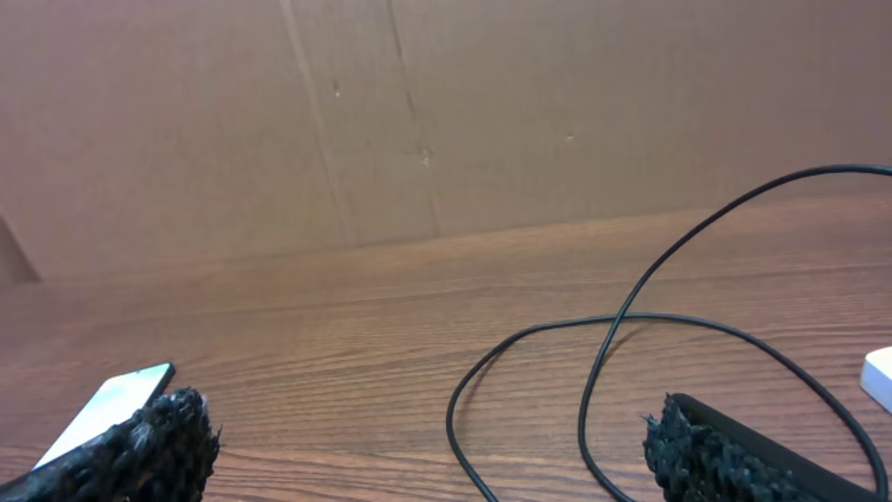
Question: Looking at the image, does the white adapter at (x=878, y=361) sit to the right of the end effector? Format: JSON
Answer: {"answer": true}

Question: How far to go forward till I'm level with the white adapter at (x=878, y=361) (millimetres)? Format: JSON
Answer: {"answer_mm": 156}

